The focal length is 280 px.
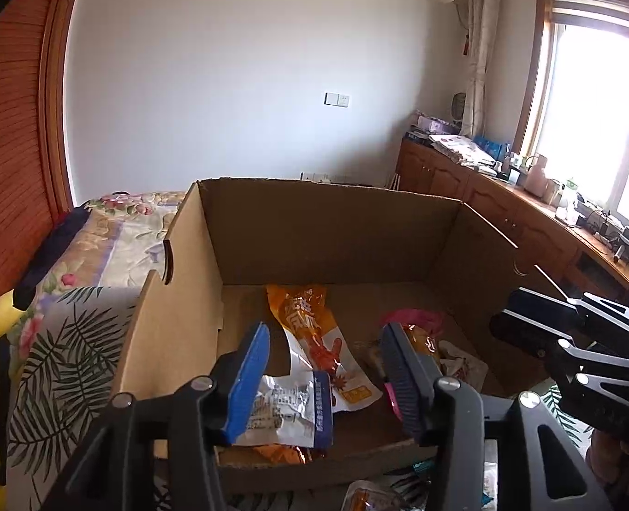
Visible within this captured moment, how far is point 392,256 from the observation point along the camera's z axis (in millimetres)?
332

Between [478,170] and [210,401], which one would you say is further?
[478,170]

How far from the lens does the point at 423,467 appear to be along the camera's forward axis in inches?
6.35

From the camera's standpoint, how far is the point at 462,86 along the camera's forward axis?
1796 millimetres

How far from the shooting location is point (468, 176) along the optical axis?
4.646 ft

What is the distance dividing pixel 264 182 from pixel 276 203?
0.024 meters

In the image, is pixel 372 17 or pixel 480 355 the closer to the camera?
pixel 480 355

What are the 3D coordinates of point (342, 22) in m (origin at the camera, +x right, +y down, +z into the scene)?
(0.161, -1.517, 1.381)

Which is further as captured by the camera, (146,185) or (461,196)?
(146,185)

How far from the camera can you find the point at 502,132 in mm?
1465

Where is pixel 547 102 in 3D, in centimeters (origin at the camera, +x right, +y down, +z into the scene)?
(148.9, -99.9, 115.7)

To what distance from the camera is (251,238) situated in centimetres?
28.4

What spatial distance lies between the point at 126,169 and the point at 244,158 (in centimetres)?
85.0

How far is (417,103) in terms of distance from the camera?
6.043 ft

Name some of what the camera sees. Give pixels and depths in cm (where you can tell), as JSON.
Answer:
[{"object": "pink wrapper", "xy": [415, 319], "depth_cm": 23.1}, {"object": "cardboard box", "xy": [329, 235], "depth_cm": 30.0}, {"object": "leaf-print bedspread", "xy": [66, 364]}, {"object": "orange packet", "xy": [316, 332], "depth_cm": 25.6}, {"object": "silver-and-blue packet", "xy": [283, 415], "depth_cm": 17.0}]

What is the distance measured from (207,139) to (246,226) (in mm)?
1665

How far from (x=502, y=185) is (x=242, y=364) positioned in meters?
1.563

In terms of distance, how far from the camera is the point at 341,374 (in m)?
0.224
